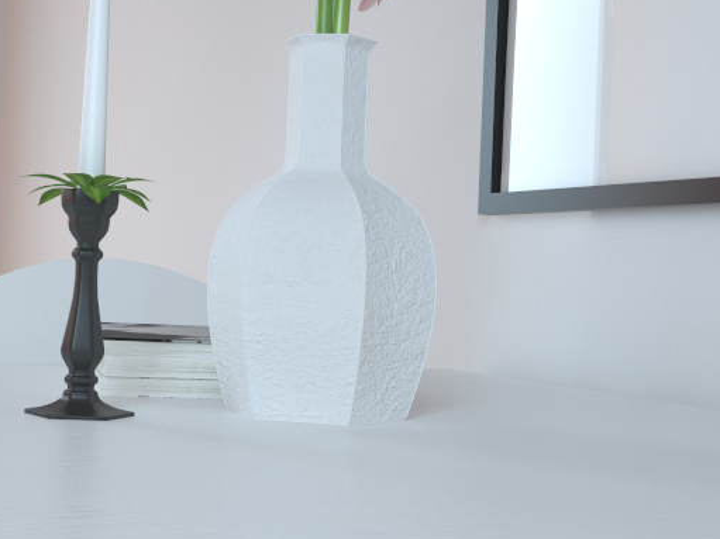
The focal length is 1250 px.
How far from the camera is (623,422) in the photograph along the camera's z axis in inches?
33.6

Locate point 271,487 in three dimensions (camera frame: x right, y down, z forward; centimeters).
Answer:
(-4, 9, 51)

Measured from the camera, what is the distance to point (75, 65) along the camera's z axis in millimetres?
2668

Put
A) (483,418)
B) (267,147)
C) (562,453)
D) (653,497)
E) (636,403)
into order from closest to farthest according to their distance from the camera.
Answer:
1. (653,497)
2. (562,453)
3. (483,418)
4. (636,403)
5. (267,147)

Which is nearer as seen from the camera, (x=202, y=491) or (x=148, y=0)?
(x=202, y=491)

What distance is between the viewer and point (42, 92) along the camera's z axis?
9.50ft

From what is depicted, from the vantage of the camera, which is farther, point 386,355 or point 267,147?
point 267,147

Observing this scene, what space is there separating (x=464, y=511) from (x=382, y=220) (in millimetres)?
305

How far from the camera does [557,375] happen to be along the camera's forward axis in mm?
1210

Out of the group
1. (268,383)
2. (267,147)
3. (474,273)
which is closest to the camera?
(268,383)

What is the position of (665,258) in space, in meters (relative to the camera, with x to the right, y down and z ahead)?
(0.26, -0.01, 1.09)

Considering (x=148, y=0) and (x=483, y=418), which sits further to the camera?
(x=148, y=0)

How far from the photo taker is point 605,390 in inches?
45.3

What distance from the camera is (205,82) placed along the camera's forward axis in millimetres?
2012

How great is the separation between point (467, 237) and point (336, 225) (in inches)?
24.4

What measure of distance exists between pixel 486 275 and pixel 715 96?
35cm

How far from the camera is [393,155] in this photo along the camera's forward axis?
1.49 metres

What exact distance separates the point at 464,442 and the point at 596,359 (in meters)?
0.49

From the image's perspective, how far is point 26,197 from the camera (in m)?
2.99

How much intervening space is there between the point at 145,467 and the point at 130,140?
6.04ft

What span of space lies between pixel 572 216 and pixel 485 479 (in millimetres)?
661

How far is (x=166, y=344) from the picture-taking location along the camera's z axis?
860mm

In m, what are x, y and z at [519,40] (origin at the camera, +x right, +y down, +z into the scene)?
(0.16, -0.23, 1.26)
